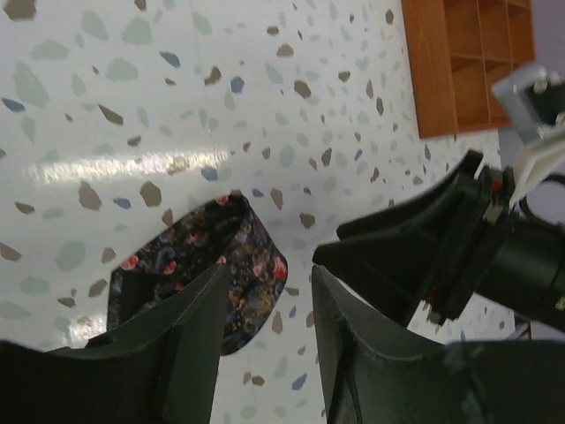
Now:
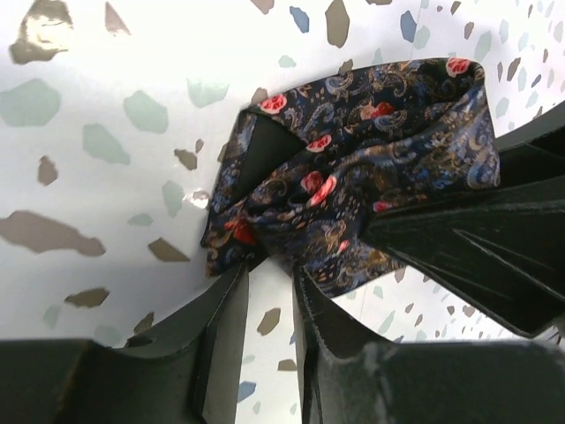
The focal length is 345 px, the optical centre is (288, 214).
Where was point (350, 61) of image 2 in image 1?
[169, 209]
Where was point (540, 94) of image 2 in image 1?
[369, 162]
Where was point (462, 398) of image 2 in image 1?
on the gripper
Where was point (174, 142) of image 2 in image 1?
[55, 295]
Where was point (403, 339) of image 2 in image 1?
[308, 376]
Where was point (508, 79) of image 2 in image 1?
[326, 165]
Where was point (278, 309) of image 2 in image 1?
hidden
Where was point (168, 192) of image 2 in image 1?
[59, 323]
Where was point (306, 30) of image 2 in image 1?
[129, 207]
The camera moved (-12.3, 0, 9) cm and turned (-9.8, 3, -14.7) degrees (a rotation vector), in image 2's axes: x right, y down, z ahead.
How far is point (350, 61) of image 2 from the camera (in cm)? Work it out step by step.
Same point in image 1: (169, 209)
Lens distortion: small
Without the rotation = (169, 209) rotated by (9.8, -3, 14.7) degrees = (158, 115)
Parallax in x = 158 - 350 = -192 px
Pixels from centre = 158 - 288 = -130 px
Depth = (focal length * move right - pixels from centre * move ahead) / parallax = (345 * (-12.3) - (-130) * 9) / (-192) = (-4243.5 - (-1170)) / (-192) = -3073.5 / (-192) = 16.0 cm
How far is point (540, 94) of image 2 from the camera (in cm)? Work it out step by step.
Same point in image 1: (369, 162)
Lens distortion: small
Without the rotation = (369, 162) rotated by (9.8, -3, 14.7) degrees = (371, 122)
Parallax in x = 371 - 540 = -169 px
Pixels from centre = 371 - 288 = 83 px
Depth = (focal length * move right - pixels from centre * move ahead) / parallax = (345 * (-12.3) - 83 * 9) / (-169) = (-4243.5 - 747) / (-169) = -4990.5 / (-169) = 29.5 cm
